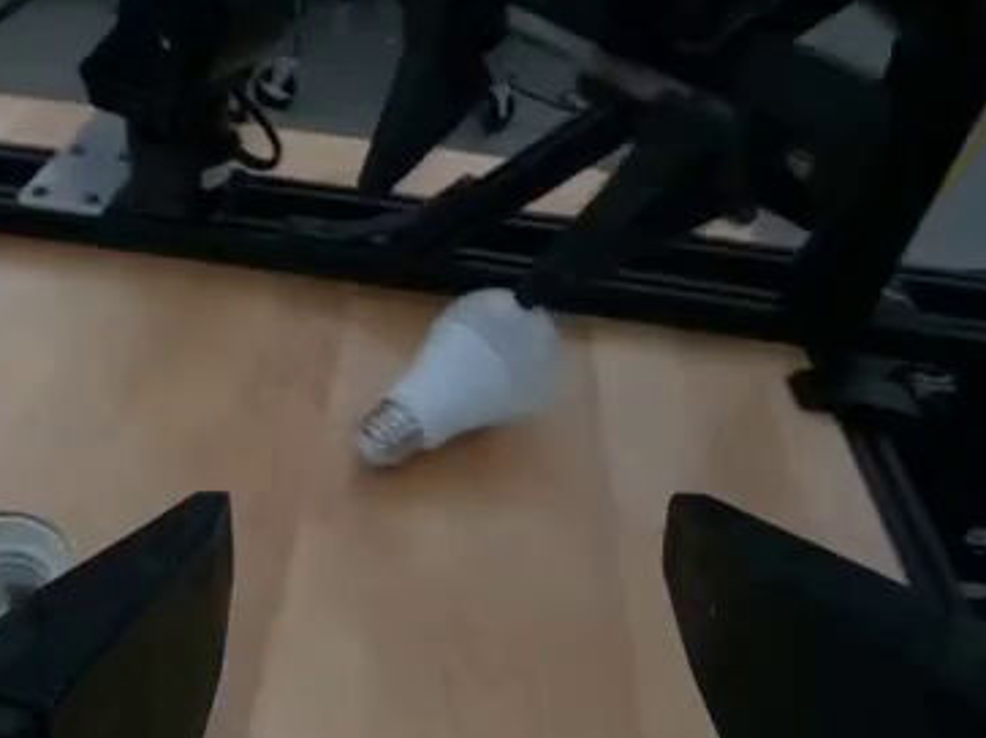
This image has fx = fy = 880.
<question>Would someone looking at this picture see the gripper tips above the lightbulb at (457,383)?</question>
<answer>No.</answer>
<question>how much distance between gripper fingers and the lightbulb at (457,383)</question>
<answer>Around 267 mm, I'd say.</answer>
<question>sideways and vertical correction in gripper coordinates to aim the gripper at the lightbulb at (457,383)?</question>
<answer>You'd move 28 mm right and 75 mm down.</answer>
